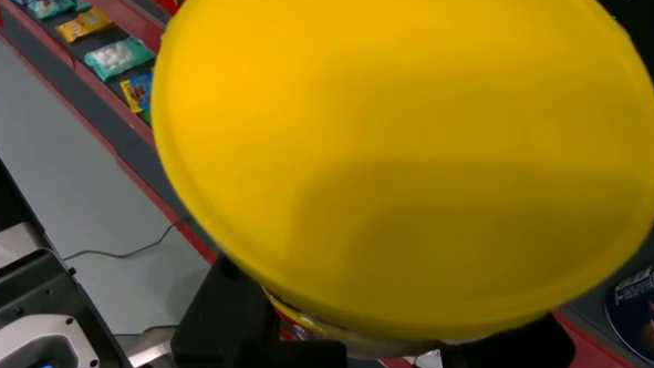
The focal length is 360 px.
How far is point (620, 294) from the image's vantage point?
27.1 centimetres

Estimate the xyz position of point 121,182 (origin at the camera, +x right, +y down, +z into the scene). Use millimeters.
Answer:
(-803, -6, 1411)

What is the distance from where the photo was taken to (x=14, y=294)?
0.406 meters

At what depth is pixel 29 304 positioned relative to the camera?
40.4 centimetres

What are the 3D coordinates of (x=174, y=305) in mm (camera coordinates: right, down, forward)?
(-497, 395, 1179)

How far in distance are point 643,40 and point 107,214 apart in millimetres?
1511

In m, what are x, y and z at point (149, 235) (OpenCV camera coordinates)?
(-0.635, 0.185, 1.300)

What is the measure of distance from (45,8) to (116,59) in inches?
16.41

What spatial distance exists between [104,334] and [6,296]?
0.122 meters

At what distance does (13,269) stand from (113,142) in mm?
1146

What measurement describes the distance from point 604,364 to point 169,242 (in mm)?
1270

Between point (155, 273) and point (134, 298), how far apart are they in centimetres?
9.9

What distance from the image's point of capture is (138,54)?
104.8 centimetres

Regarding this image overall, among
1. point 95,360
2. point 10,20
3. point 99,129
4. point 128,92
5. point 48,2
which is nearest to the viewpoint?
point 95,360

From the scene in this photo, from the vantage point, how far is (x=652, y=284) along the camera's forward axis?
26.0cm

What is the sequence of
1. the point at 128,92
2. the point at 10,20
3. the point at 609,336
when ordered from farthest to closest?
the point at 10,20, the point at 128,92, the point at 609,336

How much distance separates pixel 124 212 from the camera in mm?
1346

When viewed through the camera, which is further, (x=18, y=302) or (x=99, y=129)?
(x=99, y=129)

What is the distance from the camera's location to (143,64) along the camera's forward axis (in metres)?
1.060

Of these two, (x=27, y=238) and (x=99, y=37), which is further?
(x=99, y=37)

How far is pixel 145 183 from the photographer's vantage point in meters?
1.325

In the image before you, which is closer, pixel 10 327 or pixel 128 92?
pixel 10 327

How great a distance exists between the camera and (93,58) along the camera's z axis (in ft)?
3.367
